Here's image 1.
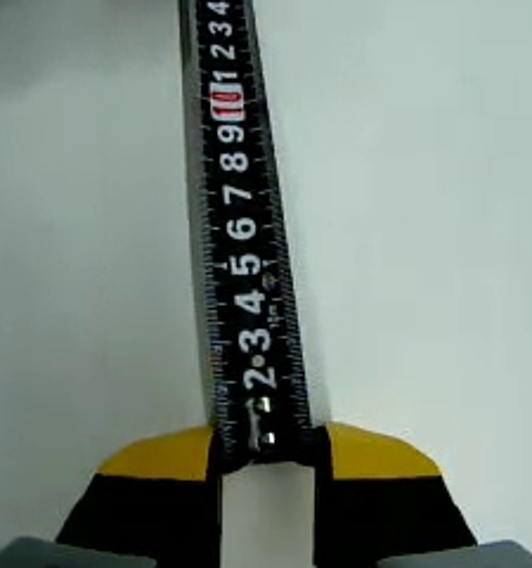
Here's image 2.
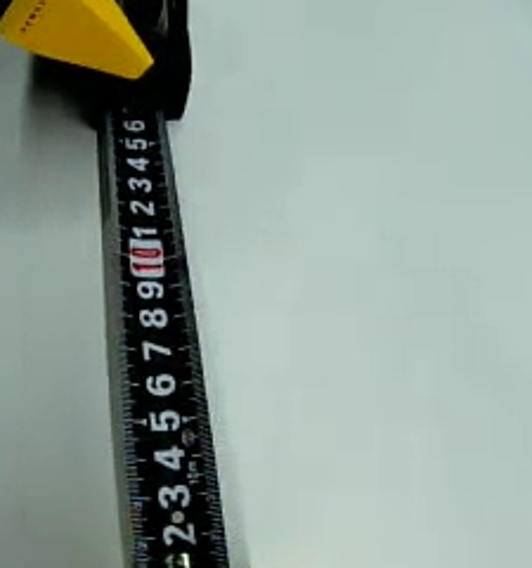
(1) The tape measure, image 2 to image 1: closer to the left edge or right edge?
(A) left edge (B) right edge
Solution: B
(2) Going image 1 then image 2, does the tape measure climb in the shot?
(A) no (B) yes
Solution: A
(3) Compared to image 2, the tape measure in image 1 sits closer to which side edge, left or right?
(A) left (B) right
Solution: B
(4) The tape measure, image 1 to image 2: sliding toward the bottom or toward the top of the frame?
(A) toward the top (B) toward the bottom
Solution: B
